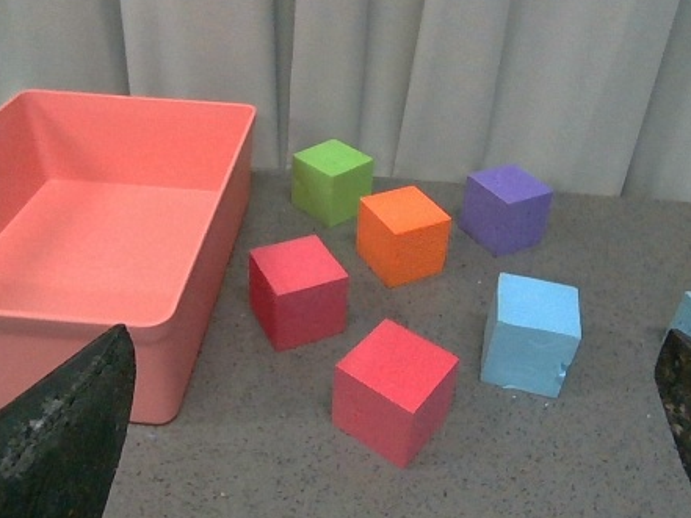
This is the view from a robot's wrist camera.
The range from the camera to point [484, 96] is 26.0 in.
The actual distance between point [356, 398] and point [497, 157] is close to 16.2 in.
Relative to the camera, point [356, 398] sits at a depth of 16.0 in.
Taking point [190, 418] as the reference, point [605, 8] is farther away by 6.7 in.
A string stretched from point [190, 418] to point [484, 96] would measure 17.5 in.
Measured from the camera, point [582, 485] is 16.1 in away.
In the depth comparison of point [561, 429] and point [497, 157], the closer one is point [561, 429].
